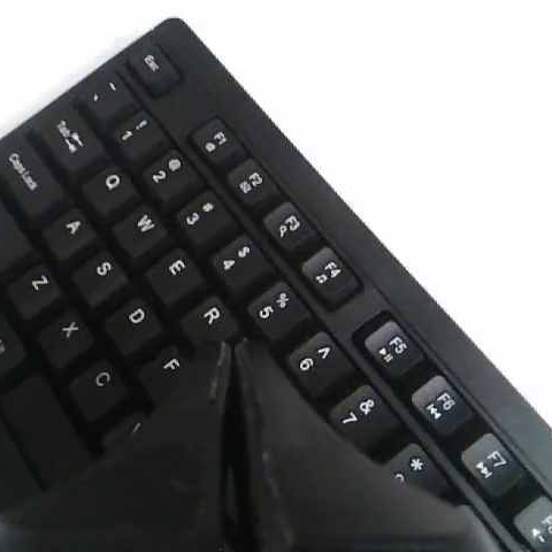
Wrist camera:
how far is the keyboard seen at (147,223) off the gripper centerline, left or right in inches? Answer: 1.0 in left.
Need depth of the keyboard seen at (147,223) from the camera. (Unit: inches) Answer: Roughly 7.2 in.
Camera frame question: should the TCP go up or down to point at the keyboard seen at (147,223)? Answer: Needs to go up.
